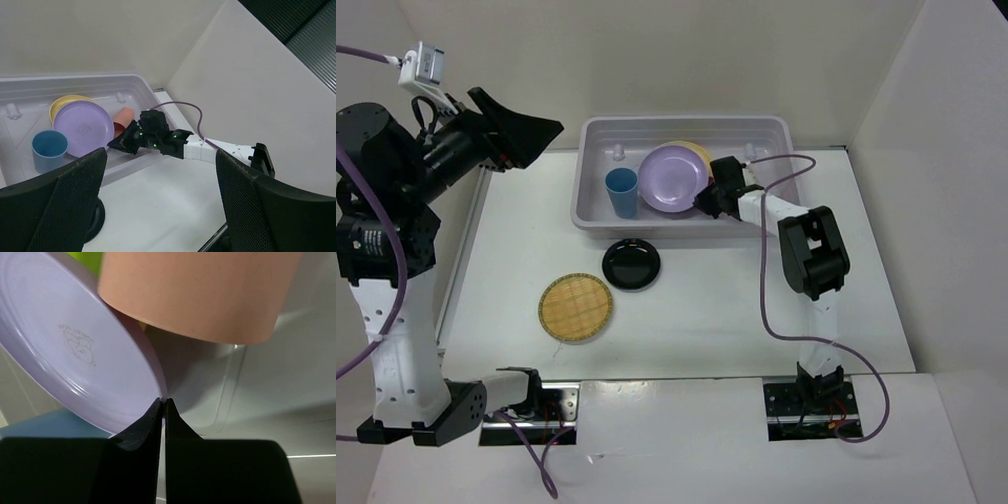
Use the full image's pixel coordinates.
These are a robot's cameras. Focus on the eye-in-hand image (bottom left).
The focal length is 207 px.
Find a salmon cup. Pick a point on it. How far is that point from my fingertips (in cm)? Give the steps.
Where the fingertips would meet: at (164, 403), depth ≈ 14.9 cm
Salmon cup: at (200, 294), depth ≈ 6.9 cm
Forward = object depth - fingertip depth = 6.9 - 14.9 = -8.0 cm
Right of the fingertips ≈ 1.5 cm
Down from the fingertips ≈ -4.6 cm
Distance = sqrt(forward^2 + right^2 + down^2) = sqrt((-8.0)^2 + 1.5^2 + (-4.6)^2) = 9.3 cm
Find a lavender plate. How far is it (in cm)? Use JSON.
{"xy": [68, 346], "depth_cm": 19.2}
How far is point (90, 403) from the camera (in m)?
0.23
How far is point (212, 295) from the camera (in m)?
0.07
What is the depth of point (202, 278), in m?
0.07
